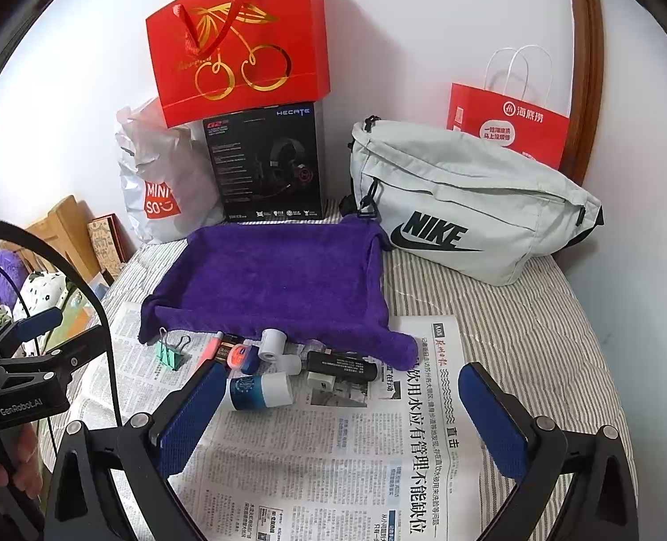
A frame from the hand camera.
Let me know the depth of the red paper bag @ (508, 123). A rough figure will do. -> 35 cm.
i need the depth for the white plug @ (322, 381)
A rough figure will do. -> 26 cm.
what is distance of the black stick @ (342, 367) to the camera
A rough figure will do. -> 26 cm.
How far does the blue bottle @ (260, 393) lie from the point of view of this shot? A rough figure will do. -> 24 cm.
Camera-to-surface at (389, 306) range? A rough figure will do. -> 36 cm.
